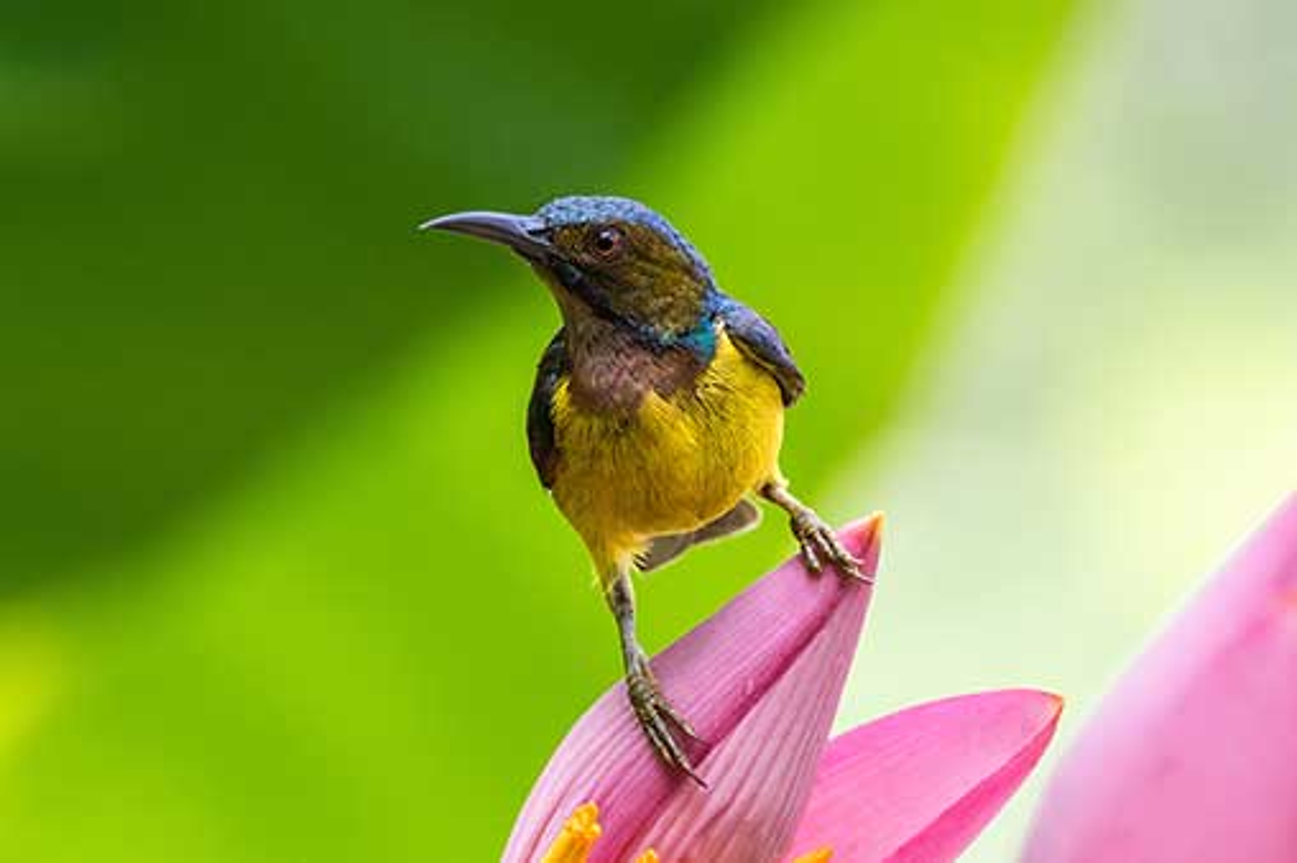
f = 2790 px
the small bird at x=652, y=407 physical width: 4 cm
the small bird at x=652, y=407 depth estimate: 37 cm
